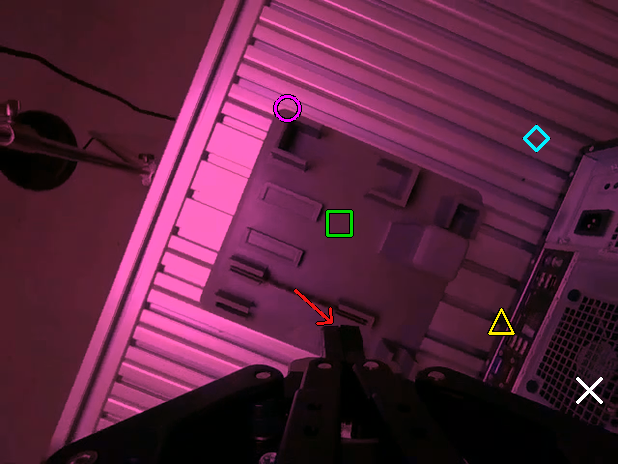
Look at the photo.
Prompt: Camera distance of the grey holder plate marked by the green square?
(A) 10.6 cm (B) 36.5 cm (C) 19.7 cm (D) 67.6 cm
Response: (B) 36.5 cm

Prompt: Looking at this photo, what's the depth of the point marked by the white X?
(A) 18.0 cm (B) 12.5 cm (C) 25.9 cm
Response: (C) 25.9 cm

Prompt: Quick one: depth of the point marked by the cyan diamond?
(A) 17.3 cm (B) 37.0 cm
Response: (B) 37.0 cm

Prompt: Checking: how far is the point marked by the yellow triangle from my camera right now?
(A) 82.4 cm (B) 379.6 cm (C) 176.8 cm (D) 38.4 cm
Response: (D) 38.4 cm

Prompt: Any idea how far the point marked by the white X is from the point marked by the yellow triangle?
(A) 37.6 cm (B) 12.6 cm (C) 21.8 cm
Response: (B) 12.6 cm

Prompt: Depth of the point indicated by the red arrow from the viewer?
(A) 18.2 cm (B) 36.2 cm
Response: (B) 36.2 cm

